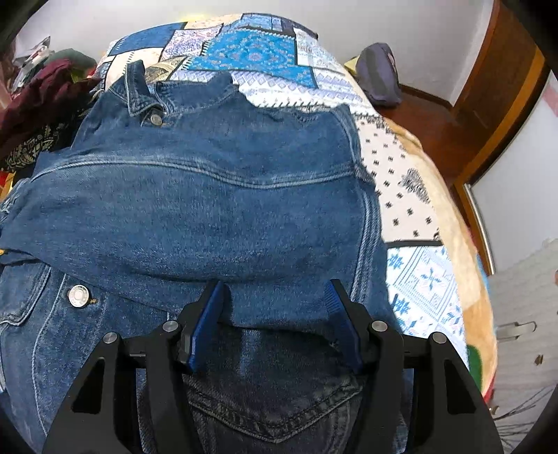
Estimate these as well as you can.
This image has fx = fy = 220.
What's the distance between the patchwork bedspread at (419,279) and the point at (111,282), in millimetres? 222 mm
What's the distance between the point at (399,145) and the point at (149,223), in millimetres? 278 mm
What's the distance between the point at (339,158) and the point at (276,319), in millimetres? 138 mm
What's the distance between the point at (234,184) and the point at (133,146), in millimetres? 122 mm
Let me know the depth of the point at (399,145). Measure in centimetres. 22 cm
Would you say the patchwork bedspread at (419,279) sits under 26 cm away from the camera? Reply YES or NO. YES
